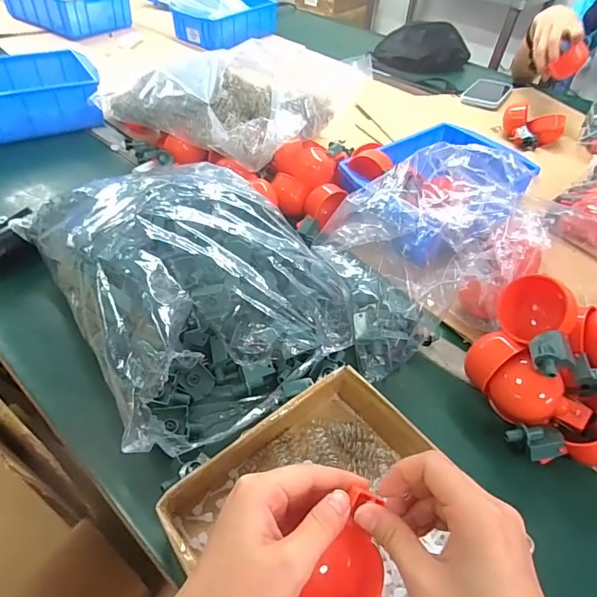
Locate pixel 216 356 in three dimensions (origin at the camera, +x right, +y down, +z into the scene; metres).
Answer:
(-0.079, 0.056, 0.424)

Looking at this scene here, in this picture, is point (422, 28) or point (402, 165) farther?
point (422, 28)

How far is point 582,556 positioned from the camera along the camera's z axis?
34.0 cm

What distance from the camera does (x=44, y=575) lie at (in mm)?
384

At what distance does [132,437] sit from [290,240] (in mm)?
241

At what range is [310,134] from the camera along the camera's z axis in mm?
675

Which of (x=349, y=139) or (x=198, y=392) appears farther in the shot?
(x=349, y=139)

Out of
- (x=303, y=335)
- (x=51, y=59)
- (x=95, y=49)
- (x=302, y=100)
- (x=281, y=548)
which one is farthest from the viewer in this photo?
(x=95, y=49)

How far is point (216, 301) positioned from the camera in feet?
1.346

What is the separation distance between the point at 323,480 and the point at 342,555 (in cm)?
5.8

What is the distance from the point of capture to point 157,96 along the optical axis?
0.643 meters

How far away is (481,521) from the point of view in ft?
0.705

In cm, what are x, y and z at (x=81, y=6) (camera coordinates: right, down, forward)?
(-52.8, -71.1, 106.9)

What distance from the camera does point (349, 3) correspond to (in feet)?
7.329

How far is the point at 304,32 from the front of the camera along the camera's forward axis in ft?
4.944

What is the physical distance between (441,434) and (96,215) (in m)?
0.403

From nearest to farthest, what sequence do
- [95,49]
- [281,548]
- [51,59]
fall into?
[281,548]
[51,59]
[95,49]

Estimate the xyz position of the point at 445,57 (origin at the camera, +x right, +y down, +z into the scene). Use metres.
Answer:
(0.364, -0.595, 1.083)

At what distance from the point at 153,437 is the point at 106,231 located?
0.197 meters

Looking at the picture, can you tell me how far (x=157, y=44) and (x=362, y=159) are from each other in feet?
2.760

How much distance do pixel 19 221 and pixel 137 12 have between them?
45.66 inches

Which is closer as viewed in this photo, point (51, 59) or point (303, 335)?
point (303, 335)

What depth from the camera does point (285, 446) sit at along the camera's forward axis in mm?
367
